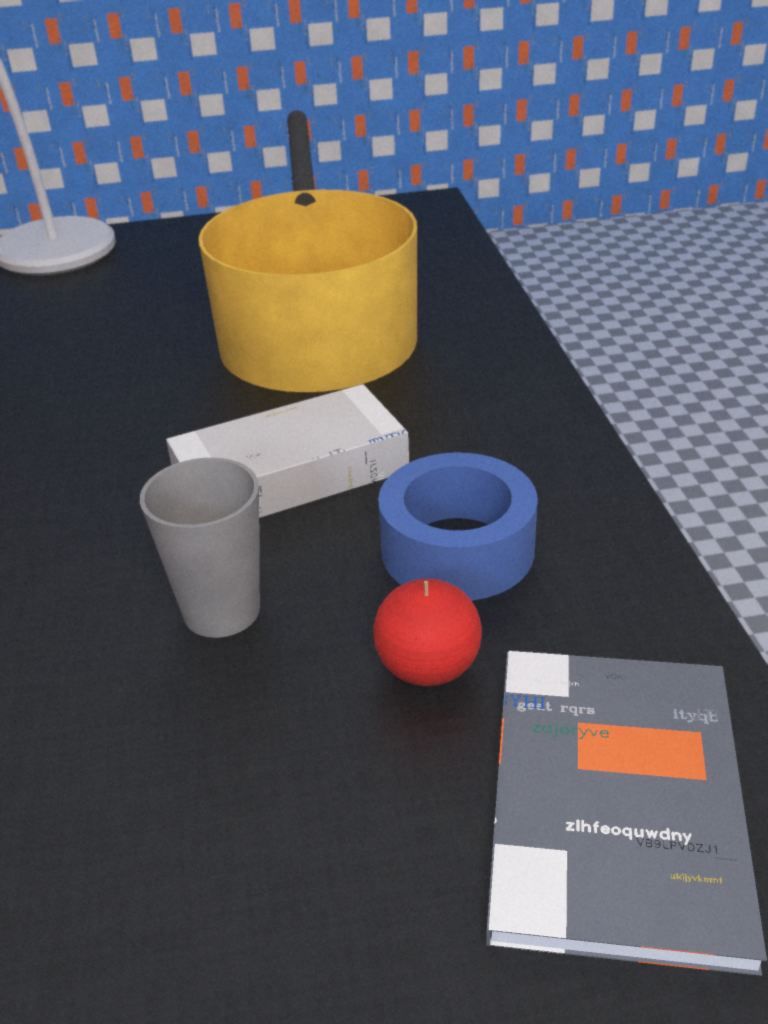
Operator: does the box seen at (306, 447) sit closer to the lens than the cup seen at (210, 550) does
Return a boolean.
Robot: false
Operator: ok so the surface at (204, 586) and the surface at (245, 340), which one is further away from the camera in this shot
Robot: the surface at (245, 340)
Operator: Pick the farther one: the surface at (631, 180) or the surface at (594, 446).
Robot: the surface at (631, 180)
Operator: Assess if the pot seen at (316, 309) is at a larger distance from the camera than the surface at (405, 6). Return a boolean.
Robot: false
Operator: what's the real distance the box seen at (306, 447) to the cup seen at (210, 550)
Report lengths in inches.
Robot: 7.4 inches
